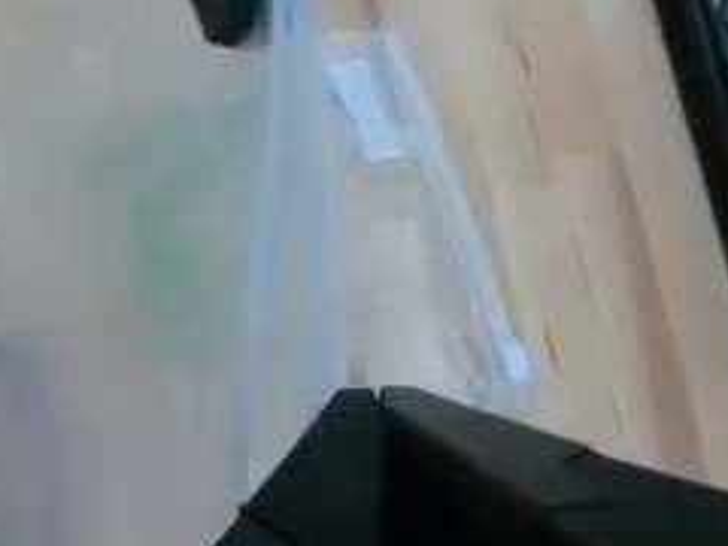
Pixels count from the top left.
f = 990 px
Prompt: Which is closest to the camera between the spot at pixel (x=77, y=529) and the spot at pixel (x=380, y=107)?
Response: The spot at pixel (x=77, y=529)

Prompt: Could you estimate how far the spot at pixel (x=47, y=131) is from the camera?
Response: ~315 mm

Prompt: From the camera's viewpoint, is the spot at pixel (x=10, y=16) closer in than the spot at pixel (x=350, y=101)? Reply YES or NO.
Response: YES

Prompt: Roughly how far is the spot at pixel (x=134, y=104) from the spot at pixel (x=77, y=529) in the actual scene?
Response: ~144 mm

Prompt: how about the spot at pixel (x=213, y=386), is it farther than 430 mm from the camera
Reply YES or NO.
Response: NO

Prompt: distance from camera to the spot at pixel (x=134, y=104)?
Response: ~336 mm

